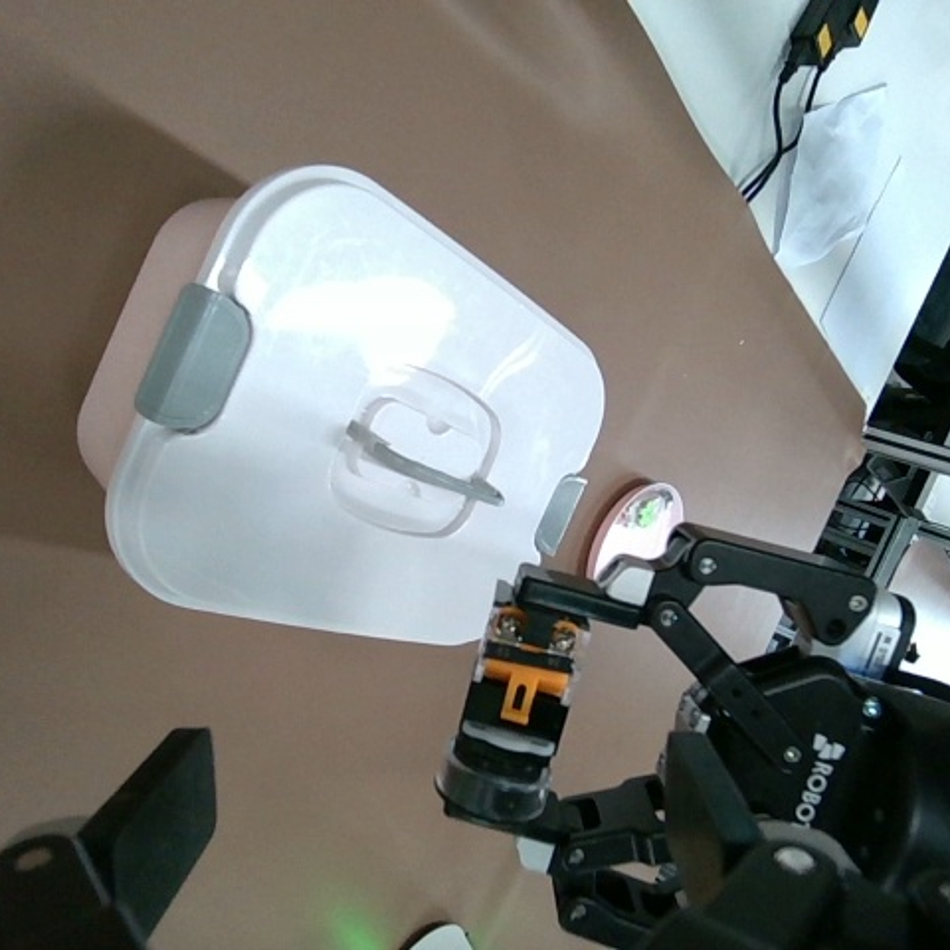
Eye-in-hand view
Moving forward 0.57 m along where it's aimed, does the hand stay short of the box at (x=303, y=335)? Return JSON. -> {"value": false}
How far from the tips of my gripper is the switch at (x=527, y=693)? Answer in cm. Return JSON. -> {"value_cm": 7.8}
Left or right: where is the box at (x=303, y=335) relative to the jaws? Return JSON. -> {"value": "left"}
